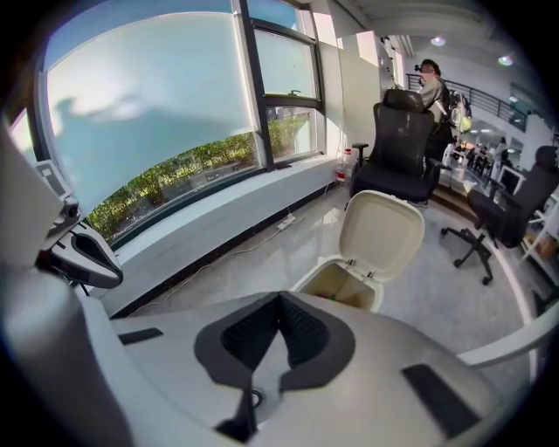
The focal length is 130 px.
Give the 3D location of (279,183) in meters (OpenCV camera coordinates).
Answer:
(-0.019, -0.325, 1.020)

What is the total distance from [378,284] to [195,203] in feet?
3.76

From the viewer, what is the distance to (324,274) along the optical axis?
15.52 inches

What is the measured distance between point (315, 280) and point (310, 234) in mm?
654

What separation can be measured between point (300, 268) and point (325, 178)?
3.449 feet

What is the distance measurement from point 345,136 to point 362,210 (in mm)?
1436

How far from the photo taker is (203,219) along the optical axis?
2.467 feet

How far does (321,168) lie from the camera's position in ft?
4.19

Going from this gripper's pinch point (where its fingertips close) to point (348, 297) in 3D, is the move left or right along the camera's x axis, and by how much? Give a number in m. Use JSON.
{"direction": "right", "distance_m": 0.269}

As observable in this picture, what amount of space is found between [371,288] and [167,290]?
122.9 centimetres

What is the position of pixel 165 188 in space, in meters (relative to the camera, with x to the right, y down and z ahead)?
(-0.894, -0.280, 0.800)

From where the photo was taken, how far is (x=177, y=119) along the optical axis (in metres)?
0.62

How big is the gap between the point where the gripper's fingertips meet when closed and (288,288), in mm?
682

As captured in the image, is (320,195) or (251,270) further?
(320,195)

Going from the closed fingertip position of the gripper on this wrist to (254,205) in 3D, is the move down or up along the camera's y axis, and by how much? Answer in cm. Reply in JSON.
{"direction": "up", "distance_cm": 19.3}

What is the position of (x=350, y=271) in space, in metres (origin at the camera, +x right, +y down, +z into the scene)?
(0.213, 0.144, 0.365)

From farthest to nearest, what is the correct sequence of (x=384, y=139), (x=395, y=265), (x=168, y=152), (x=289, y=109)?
(x=289, y=109), (x=384, y=139), (x=168, y=152), (x=395, y=265)

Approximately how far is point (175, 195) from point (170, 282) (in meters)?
0.67

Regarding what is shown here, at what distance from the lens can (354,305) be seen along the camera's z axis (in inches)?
16.51

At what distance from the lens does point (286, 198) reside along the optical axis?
114.2 cm

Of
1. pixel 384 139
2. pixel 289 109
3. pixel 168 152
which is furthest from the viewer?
pixel 289 109

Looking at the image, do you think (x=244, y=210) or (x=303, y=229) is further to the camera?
(x=303, y=229)

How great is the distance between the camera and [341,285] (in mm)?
452

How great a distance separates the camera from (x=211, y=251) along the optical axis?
35.21 inches

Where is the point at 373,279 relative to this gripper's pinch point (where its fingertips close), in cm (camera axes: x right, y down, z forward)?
(27.0, 10.6, 20.9)

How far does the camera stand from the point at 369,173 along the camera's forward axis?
0.79m

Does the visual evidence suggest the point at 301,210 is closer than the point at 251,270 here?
No
